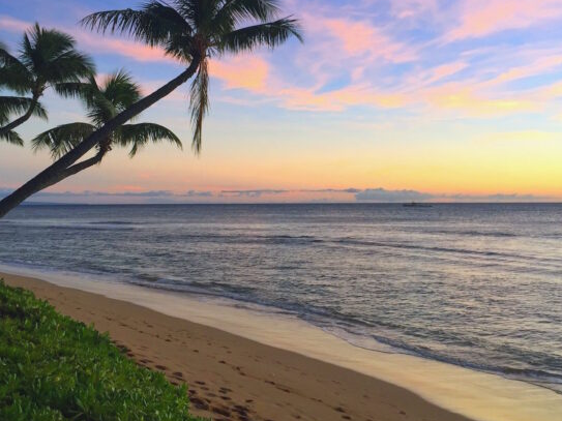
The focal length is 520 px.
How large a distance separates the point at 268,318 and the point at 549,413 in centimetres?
901

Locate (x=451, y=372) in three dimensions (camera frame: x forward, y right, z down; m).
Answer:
(10.91, 3.53, 3.35)

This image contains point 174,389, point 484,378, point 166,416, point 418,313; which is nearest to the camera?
point 166,416

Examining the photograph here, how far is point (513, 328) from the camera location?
15200 millimetres

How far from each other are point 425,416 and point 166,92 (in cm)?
972

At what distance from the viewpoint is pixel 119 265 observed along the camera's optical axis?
99.7ft

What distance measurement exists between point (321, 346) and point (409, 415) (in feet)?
16.1

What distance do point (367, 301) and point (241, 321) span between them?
18.4 ft

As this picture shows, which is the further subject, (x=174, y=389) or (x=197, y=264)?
(x=197, y=264)

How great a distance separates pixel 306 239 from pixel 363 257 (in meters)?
17.5

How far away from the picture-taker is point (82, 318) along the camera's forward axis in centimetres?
1302

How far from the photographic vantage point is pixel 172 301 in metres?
18.6

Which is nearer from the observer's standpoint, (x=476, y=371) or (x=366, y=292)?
(x=476, y=371)

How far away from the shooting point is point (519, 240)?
50785 mm

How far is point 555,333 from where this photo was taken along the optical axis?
14.5m

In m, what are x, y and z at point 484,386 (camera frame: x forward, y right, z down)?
(10.07, 3.89, 3.35)

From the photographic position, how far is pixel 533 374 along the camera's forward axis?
35.9 feet

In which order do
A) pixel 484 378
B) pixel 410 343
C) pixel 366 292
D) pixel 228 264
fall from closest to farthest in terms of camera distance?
pixel 484 378, pixel 410 343, pixel 366 292, pixel 228 264

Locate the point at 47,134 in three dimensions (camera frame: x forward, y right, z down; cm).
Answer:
(1691, -758, -246)

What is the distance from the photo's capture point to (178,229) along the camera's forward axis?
72.3 metres

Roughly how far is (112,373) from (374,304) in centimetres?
1453

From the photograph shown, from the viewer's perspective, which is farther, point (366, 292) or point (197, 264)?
point (197, 264)

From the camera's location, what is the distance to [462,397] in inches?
368
